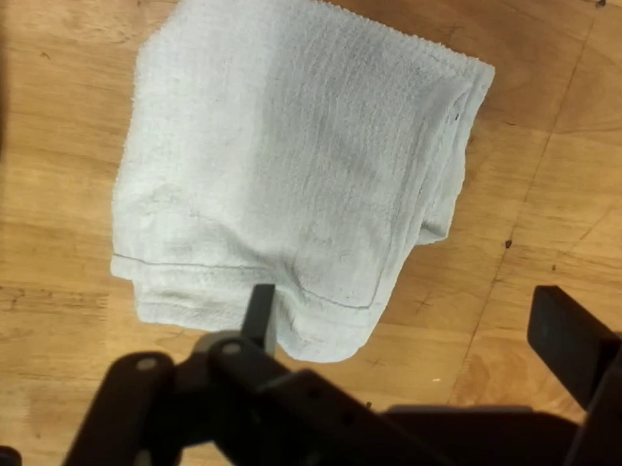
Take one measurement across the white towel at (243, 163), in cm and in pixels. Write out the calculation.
Physical span ≈ 20.4 cm
Edge pixels: (128, 136), (451, 214)
Apparent span = √((451 - 128)² + (214 - 136)²) = 332 px
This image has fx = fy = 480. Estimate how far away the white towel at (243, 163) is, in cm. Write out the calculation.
Distance = focal length × physical span / apparent span = 480 × 20.4 / 332 = 29.5 cm
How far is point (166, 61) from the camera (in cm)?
25.3
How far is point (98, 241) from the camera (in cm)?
30.2
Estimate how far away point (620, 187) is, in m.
0.32
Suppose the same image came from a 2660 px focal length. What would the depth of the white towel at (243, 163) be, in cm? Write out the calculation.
Distance = focal length × physical span / apparent span = 2660 × 20.4 / 332 = 163.4 cm
